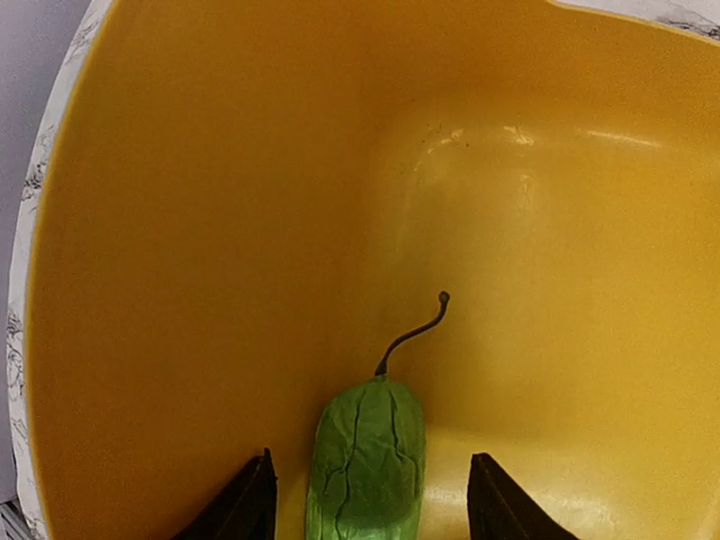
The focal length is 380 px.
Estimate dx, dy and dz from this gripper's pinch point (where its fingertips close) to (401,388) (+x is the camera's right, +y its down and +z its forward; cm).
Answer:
(1.0, -1.7, 2.7)

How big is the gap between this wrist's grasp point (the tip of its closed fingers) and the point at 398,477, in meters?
0.018

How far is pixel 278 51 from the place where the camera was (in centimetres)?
7.4

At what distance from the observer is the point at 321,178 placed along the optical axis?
0.339ft

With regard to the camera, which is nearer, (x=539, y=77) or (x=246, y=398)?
(x=246, y=398)

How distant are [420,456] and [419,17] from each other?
13.4 cm

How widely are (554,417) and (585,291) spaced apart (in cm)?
4.8

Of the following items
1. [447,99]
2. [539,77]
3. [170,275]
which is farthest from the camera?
[447,99]

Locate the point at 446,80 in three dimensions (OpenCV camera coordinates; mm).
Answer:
(28, -70, 121)

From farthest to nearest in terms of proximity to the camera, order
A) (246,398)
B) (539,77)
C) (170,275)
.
(539,77), (246,398), (170,275)

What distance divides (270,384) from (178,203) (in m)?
0.053

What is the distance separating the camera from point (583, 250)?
4.89 inches

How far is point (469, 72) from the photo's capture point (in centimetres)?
11.6

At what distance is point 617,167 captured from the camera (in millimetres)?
122

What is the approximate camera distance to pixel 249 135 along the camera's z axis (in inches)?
2.89

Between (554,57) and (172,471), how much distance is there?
0.500 ft

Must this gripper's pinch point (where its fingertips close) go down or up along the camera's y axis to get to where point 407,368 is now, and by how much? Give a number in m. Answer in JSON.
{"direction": "up", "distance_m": 0.020}

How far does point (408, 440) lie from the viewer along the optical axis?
0.111 m

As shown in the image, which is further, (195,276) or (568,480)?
(568,480)

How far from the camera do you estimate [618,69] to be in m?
0.093

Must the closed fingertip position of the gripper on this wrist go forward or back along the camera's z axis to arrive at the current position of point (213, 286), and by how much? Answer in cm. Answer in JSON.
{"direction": "back", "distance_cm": 2.2}

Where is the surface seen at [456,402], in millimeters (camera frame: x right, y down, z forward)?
(33, 46, 132)

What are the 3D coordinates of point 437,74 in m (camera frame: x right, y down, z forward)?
(0.024, -0.070, 0.118)

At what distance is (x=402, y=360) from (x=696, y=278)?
12.4cm

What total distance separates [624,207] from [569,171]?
0.026m

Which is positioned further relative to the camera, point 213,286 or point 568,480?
point 568,480

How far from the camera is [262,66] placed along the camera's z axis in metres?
0.071
